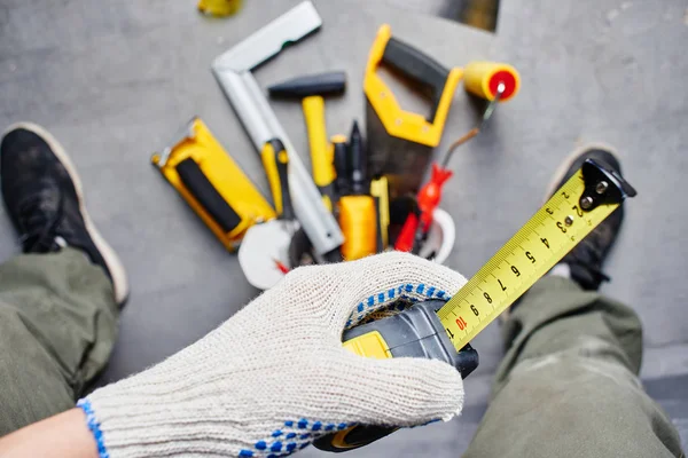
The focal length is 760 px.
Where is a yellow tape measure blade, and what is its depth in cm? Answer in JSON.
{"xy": [524, 259], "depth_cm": 38.0}
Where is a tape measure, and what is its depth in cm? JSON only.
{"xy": [486, 287], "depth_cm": 38.7}
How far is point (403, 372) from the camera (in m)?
0.381
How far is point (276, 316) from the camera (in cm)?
39.2
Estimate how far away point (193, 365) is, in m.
0.382
